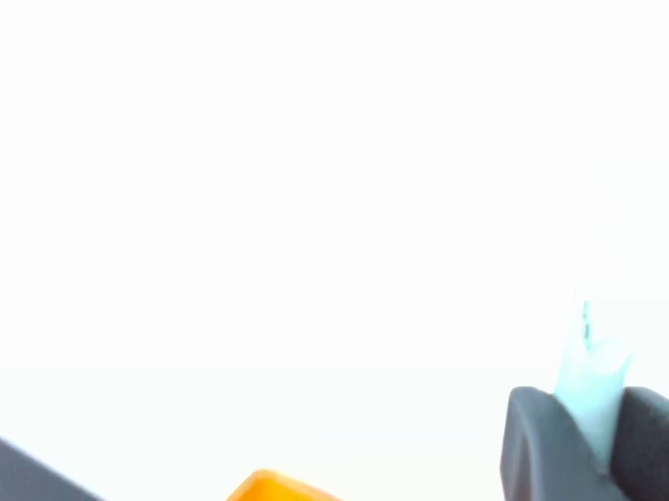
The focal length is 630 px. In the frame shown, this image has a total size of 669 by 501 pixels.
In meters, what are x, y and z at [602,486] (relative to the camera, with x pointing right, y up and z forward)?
(0.035, -0.029, 0.082)

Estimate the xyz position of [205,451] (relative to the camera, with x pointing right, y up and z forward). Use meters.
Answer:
(-0.090, -0.133, 0.453)

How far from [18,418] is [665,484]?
1.736 ft

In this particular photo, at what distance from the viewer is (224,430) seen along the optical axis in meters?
0.44

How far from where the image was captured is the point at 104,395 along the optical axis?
47.6cm

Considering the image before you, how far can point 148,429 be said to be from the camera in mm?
469

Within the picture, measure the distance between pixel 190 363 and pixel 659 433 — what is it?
0.37m

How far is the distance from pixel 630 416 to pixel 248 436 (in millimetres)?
350

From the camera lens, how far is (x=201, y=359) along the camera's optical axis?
430mm

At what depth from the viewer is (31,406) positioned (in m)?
0.51

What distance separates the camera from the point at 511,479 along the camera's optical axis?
0.361 ft

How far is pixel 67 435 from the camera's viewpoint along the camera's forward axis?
0.51m

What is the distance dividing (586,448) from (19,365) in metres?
0.50

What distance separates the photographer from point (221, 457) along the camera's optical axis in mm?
448

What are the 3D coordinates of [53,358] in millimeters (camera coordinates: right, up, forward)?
(-211, -72, 484)

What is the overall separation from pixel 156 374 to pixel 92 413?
80mm

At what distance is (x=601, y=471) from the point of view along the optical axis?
0.09m

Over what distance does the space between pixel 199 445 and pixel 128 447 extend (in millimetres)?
68
